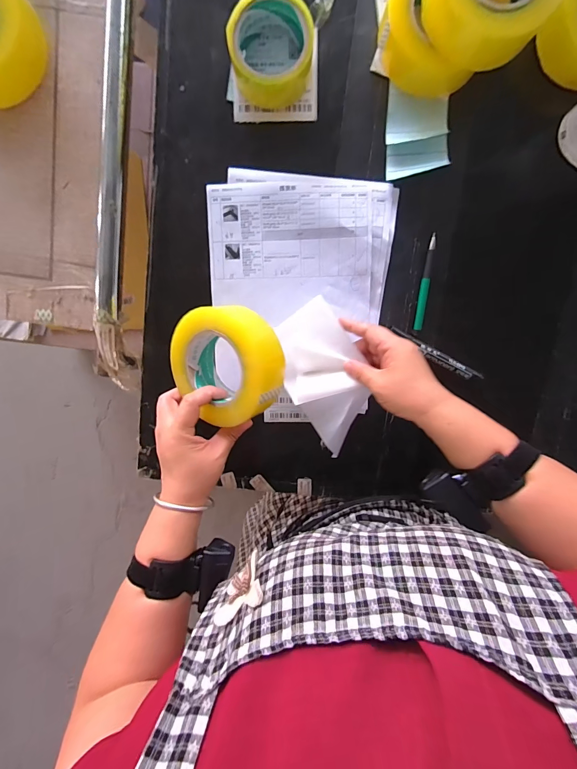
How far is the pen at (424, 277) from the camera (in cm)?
44.7
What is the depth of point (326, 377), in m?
0.412
